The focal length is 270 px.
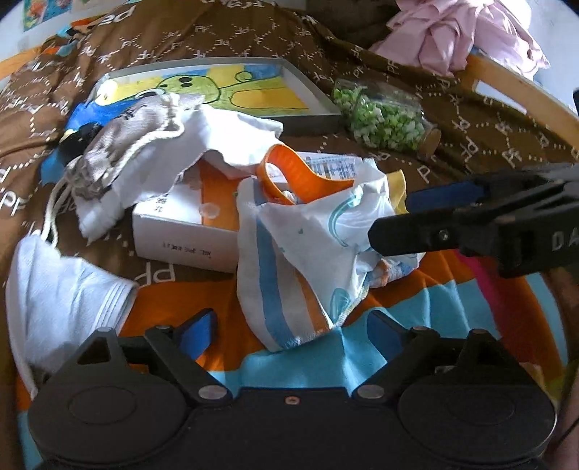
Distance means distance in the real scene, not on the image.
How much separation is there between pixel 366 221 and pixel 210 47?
21.53 inches

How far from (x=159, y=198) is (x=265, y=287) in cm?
9.1

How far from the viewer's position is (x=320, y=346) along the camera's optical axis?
148 mm

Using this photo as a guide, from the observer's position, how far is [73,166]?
14.6 centimetres

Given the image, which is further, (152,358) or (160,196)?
(160,196)

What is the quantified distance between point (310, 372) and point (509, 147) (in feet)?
1.294

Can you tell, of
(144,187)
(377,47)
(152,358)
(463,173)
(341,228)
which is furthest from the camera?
(377,47)

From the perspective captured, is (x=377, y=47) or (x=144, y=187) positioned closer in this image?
(x=144, y=187)

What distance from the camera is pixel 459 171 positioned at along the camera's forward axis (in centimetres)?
29.8

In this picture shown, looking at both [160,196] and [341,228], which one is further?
[160,196]

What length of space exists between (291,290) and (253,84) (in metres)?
0.422

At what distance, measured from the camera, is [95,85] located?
0.292m

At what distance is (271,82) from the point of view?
1.414 feet

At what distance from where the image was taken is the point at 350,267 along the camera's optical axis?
13.6cm

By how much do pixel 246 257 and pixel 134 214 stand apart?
7.7 centimetres

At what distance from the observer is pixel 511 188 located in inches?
5.19

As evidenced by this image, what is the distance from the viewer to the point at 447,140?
0.335 meters

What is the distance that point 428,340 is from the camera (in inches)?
3.39

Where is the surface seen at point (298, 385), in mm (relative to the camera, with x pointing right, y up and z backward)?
(3, -72, -132)

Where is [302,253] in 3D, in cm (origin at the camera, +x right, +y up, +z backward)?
(0.5, -0.2, -14.1)

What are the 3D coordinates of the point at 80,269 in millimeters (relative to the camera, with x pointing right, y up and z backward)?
(-125, -12, -123)

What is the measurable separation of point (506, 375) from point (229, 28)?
716mm

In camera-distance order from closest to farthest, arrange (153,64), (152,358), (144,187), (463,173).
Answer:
1. (152,358)
2. (144,187)
3. (463,173)
4. (153,64)
